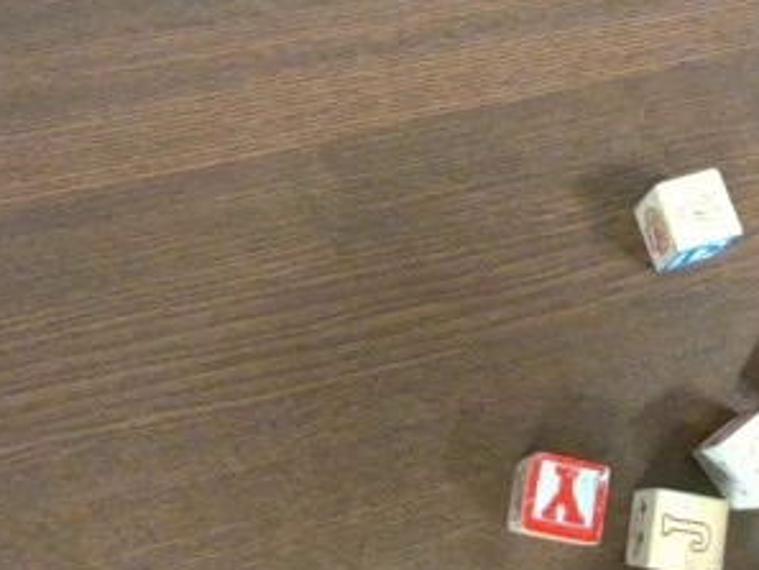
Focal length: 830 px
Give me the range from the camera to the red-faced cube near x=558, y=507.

0.311m

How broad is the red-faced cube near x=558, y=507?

0.034m

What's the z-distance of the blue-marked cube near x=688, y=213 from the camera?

0.344m

